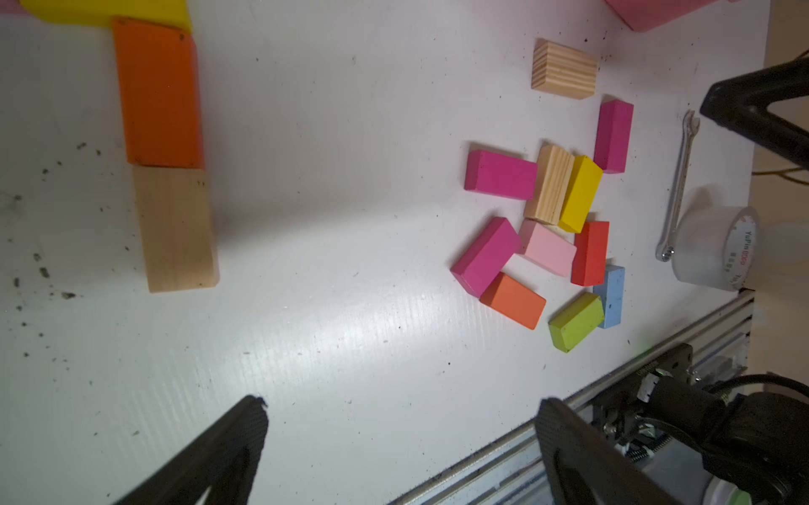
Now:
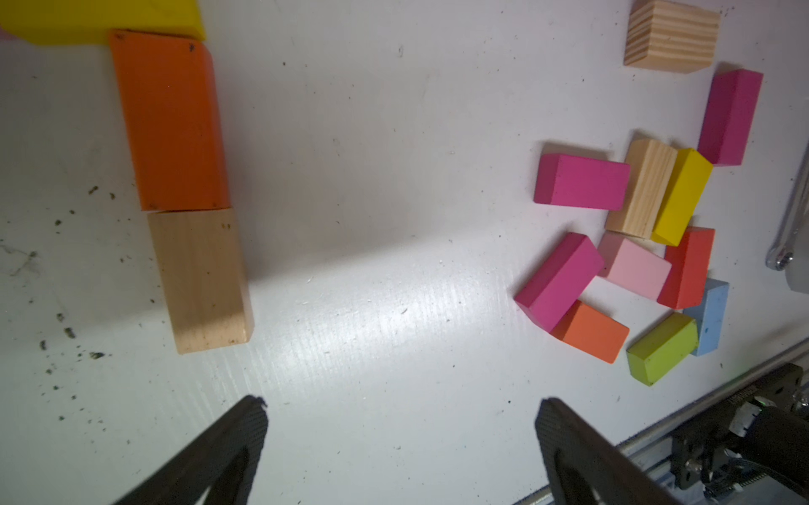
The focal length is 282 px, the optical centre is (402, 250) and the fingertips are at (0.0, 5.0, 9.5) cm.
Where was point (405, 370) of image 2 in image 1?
[356, 328]
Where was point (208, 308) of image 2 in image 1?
[180, 253]
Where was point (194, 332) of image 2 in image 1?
[166, 274]
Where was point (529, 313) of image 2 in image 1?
[461, 281]
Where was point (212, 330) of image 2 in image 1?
[182, 273]
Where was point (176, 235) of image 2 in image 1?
[156, 187]
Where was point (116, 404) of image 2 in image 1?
[82, 344]
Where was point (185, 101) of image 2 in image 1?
[173, 78]
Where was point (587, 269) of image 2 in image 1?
[508, 246]
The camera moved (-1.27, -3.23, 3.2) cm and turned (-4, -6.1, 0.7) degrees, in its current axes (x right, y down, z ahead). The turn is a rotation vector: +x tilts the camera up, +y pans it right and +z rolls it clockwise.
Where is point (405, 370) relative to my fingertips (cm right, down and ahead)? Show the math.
In image 1: (356, 328)
Lens distortion: small
With the camera's turn undone = (356, 328) rotated by (4, 6.1, -0.7) degrees = (388, 307)
Disparity in y = 307 - 370 = -63 px
Pixels from centre = 307 - 250 = 57 px
Depth = (focal length * move down - pixels from centre * move ahead) / disparity = (282 * (-3.23) - 57 * 3.2) / (-63) = (-910.86 - 182.4) / (-63) = -1093.26 / (-63) = 17.4 cm
Right of the camera: about 0.2 cm
Down from the camera: about 6.9 cm
Offset = (right, down, depth) - fingertips = (0.2, 6.9, 17.4) - (0.0, 5.0, 9.5) = (0.2, 1.9, 7.9) cm
Between the fingers? no
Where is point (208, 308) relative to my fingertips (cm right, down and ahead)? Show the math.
In image 1: (180, 253)
Lens distortion: small
With the camera's turn undone = (180, 253) rotated by (4, 6.1, -0.7) degrees = (225, 236)
Disparity in y = 236 - 308 = -72 px
Pixels from centre = 236 - 250 = -14 px
Depth = (focal length * move down - pixels from centre * move ahead) / disparity = (282 * (-3.23) - (-14) * 3.2) / (-72) = (-910.86 - (-44.8)) / (-72) = -866.06 / (-72) = 12.0 cm
Right of the camera: about -8.3 cm
Down from the camera: about 2.3 cm
Offset = (right, down, depth) - fingertips = (-8.3, 2.3, 12.0) - (0.0, 5.0, 9.5) = (-8.3, -2.7, 2.5) cm
Between the fingers? no
